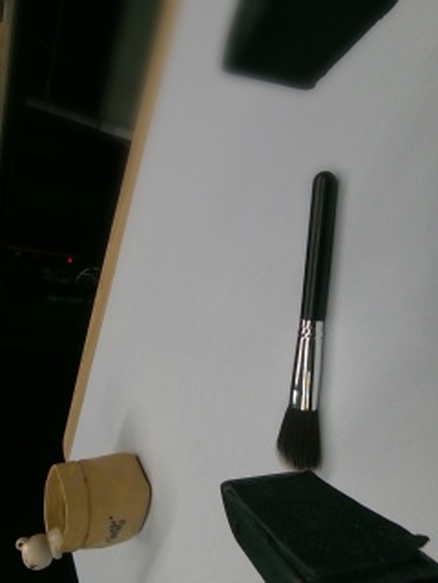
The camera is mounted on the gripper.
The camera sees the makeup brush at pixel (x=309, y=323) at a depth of 20 cm.
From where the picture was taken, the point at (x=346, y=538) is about 6 cm away.
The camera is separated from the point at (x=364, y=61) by 20 cm.
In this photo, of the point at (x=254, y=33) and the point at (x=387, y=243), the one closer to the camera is the point at (x=254, y=33).
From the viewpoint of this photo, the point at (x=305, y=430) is 19 cm away.
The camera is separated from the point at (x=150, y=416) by 36 cm.
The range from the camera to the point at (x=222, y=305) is 28 cm.
